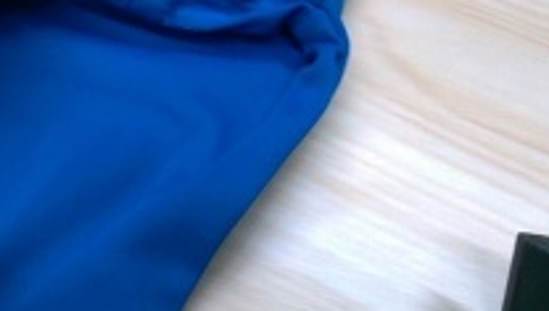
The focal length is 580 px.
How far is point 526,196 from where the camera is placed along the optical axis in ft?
0.40

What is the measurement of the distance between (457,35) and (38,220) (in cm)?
10.1

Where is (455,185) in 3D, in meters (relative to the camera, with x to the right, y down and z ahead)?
(0.034, 0.006, 0.119)

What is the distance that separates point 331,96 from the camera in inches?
4.51

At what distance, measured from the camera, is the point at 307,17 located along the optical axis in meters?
0.11

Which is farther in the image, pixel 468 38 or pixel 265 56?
pixel 468 38

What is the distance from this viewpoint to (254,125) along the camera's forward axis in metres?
0.10

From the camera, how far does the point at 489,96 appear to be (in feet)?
0.43

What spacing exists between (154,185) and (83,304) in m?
0.02

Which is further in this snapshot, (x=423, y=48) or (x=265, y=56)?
(x=423, y=48)

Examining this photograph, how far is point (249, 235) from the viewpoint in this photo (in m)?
0.10

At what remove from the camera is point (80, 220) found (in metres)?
0.09

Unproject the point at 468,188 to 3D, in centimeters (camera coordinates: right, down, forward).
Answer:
(3.6, 0.7, 11.9)

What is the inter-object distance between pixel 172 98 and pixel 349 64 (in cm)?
4.4

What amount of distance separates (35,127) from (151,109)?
20mm

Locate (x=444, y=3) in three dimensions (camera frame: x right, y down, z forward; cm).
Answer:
(3.8, -3.4, 14.5)

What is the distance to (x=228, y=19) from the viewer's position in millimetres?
109

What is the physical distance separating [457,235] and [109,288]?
6.6 cm

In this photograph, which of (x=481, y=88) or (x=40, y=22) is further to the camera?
(x=481, y=88)

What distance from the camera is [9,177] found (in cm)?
8.9

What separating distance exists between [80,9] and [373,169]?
2.58 inches
